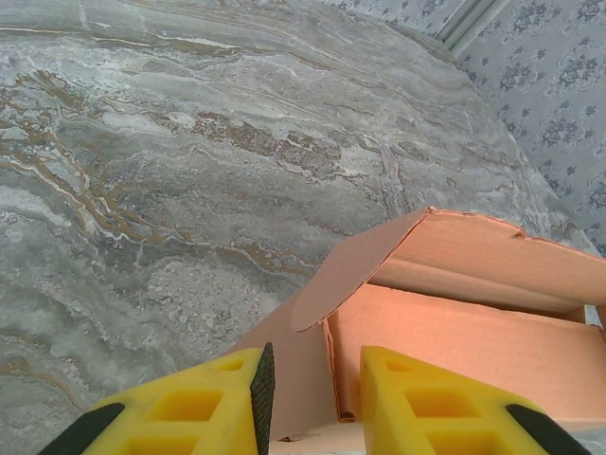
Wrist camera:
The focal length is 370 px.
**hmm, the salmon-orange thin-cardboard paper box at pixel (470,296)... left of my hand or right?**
Right.

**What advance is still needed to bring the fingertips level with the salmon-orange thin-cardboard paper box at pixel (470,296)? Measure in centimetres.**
4.7cm.

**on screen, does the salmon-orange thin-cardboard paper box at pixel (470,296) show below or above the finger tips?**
Above.

